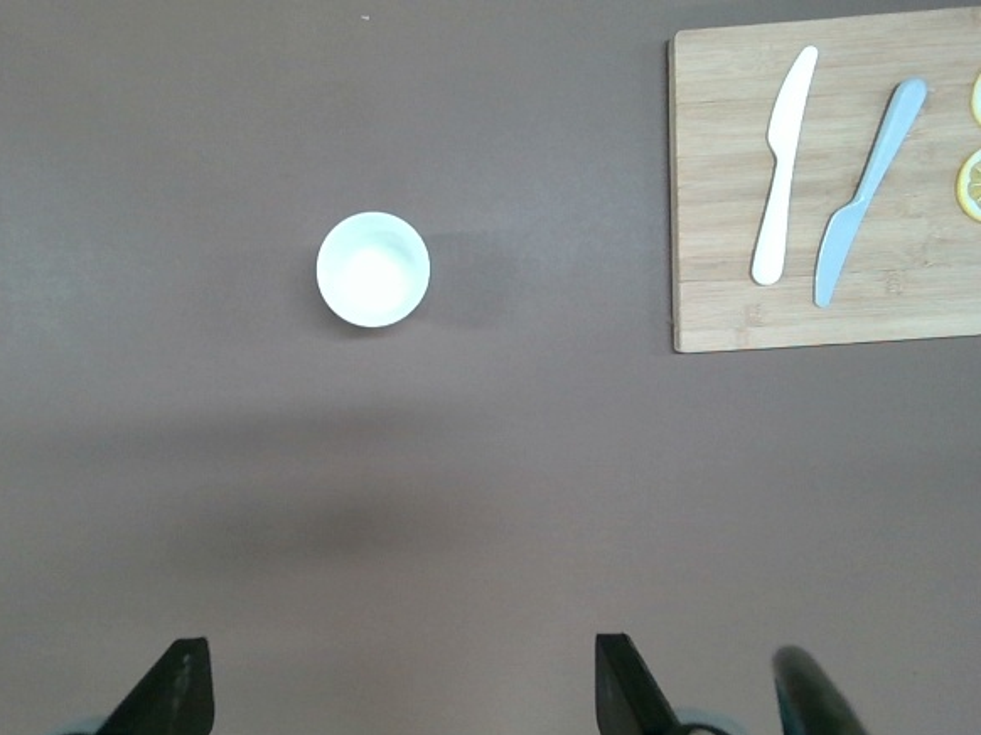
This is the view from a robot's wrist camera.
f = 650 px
Query: Robot, how far up or down in your own frame do you need to shift to line up with the cup? No need to be exact.
Result: Up by 13 centimeters.
Query: right of the claw: the cup?
Result: No.
Query: I need the approach-axis distance from the fingertips to the cup. No need to be exact.
Result: Approximately 33 centimeters.
